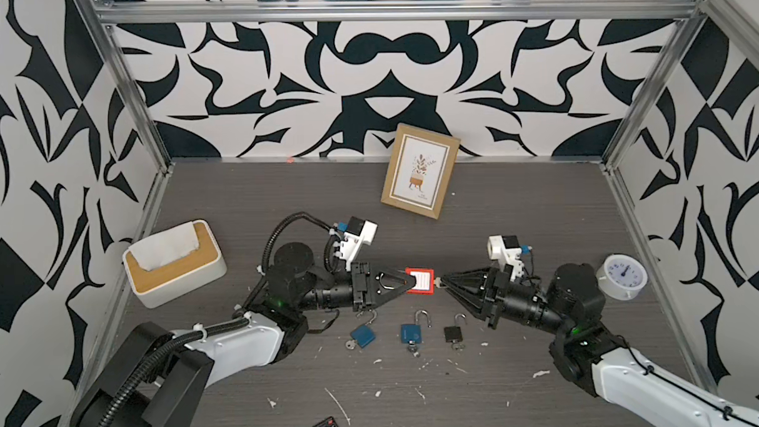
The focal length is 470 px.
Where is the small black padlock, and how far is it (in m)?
(453, 334), 0.937 m
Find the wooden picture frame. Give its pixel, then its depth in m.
(421, 165), 1.090 m
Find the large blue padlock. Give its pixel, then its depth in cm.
(364, 334), 93.8 cm
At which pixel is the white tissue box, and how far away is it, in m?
(169, 265), 0.975 m
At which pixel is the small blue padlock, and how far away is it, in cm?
(411, 333), 93.2 cm
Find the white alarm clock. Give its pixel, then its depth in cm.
(621, 275), 100.0 cm
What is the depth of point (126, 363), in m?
0.47
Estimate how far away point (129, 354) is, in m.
0.48
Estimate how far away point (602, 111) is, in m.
1.18
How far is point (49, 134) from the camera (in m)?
0.85
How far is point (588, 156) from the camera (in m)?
1.29
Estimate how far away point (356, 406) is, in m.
0.85
